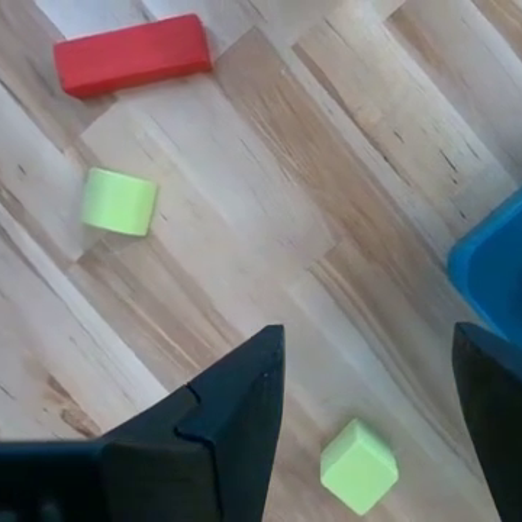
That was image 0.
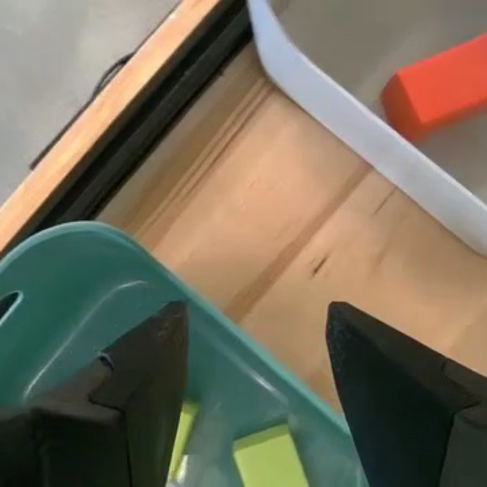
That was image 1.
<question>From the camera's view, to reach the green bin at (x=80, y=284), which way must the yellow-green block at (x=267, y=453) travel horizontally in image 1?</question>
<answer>left</answer>
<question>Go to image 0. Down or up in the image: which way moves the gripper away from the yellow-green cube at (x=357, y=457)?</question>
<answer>up</answer>
